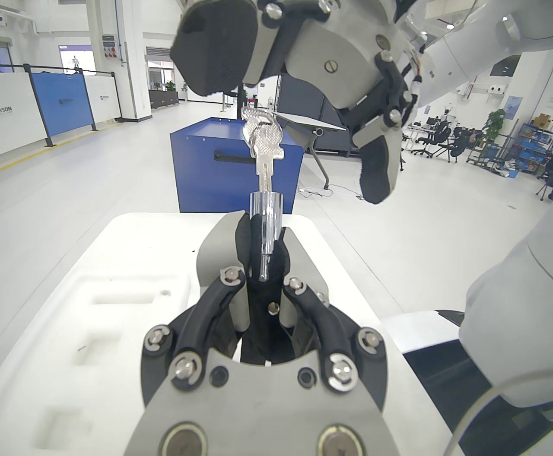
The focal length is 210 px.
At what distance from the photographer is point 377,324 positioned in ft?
1.212

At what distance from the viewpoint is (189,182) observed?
2.224ft

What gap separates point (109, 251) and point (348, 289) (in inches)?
21.22

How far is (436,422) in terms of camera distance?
24.2cm

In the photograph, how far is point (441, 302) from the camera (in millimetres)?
1283

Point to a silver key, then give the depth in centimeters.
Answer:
[265,147], 13.3 centimeters

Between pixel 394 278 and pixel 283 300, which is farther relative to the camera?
pixel 394 278

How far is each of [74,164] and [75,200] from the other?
1208mm

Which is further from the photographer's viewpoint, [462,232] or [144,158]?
[144,158]

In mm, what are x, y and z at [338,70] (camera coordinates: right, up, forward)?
(47, 102, 125)

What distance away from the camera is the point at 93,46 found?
3906mm

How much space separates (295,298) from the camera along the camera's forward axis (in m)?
0.080

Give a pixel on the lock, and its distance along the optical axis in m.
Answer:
(267,220), 0.114 m

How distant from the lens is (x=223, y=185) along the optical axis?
68.2 centimetres

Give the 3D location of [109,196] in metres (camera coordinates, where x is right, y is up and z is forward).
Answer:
(-1.479, 0.339, 1.914)

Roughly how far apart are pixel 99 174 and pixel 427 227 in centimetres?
369.7

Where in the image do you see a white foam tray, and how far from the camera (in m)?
[120, 297], 0.332 m

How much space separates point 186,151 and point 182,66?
0.572 m

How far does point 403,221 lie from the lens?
2.162 m

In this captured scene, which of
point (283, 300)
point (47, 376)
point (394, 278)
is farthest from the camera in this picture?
point (394, 278)
